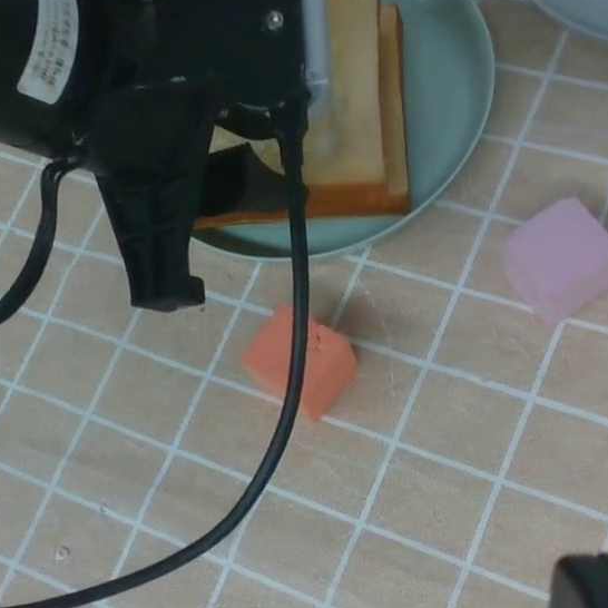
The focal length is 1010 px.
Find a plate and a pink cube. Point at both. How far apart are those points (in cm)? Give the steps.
Plate: at (445, 31), depth: about 50.7 cm
Pink cube: at (559, 251), depth: about 42.5 cm
Gap in the image plane: about 12.4 cm
Depth gap = 50.7 - 42.5 = 8.2 cm
Distance = sqrt(gap in the image plane^2 + depth gap^2) = sqrt(12.4^2 + 8.2^2) = 14.9 cm
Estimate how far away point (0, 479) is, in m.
0.497
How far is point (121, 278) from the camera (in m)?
0.517
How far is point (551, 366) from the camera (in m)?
0.444
